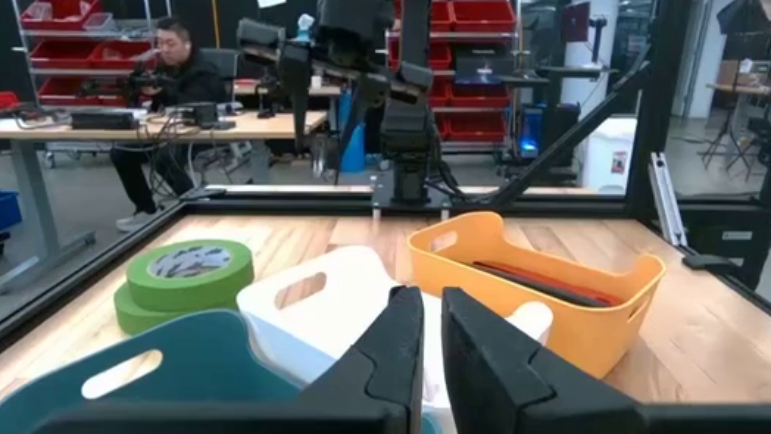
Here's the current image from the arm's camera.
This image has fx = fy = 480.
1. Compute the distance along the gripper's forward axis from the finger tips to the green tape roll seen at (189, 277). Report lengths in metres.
0.308 metres
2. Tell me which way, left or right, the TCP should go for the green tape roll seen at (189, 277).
left
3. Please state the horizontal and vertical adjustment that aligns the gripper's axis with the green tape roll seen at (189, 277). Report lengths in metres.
0.202 metres left, 0.140 metres down
